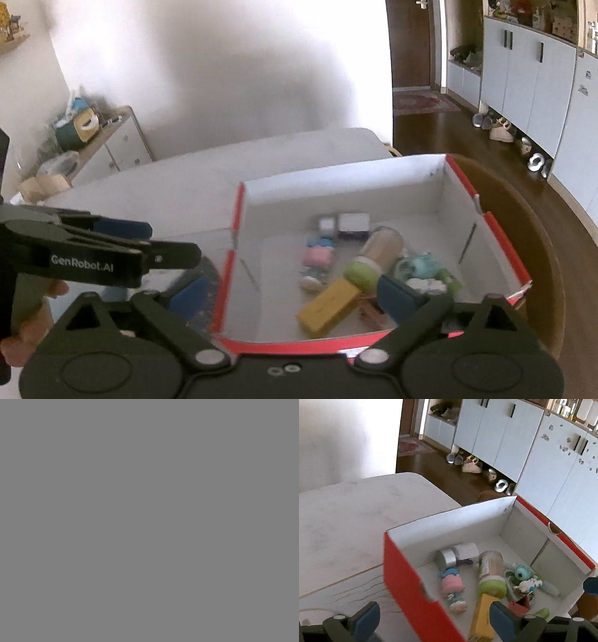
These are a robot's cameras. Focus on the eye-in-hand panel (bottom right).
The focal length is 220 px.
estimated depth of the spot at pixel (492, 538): 0.459 m.
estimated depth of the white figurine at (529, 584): 0.339 m.
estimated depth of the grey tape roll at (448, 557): 0.343 m.
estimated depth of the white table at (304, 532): 0.366 m.
